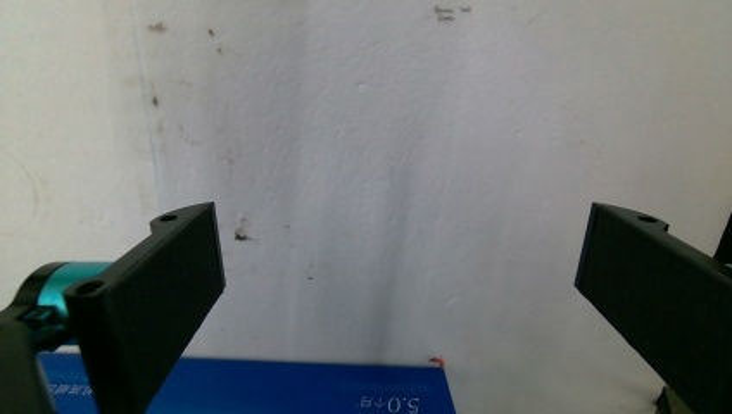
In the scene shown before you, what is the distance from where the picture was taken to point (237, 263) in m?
0.201

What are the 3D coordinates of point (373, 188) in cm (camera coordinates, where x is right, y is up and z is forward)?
(0.4, 0.9, 18.9)

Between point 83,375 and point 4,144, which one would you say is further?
point 83,375

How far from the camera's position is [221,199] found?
7.45 inches

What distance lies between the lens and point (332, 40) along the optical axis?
16.6 centimetres

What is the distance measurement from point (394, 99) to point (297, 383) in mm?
160

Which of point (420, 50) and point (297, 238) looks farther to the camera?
point (297, 238)

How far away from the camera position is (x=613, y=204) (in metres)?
0.195

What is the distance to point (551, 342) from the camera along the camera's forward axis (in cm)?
22.3

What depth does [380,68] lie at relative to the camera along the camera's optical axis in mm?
170

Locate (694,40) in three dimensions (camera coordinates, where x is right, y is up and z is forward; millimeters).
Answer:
(149, 76, 169)

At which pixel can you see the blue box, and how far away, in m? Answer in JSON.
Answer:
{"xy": [259, 388], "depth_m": 0.203}

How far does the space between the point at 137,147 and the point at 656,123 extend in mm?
253

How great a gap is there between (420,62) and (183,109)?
0.112 metres

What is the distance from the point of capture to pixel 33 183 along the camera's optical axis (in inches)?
7.29

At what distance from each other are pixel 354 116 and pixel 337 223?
2.17 inches

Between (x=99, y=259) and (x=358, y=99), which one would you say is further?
(x=99, y=259)

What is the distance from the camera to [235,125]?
0.178 meters
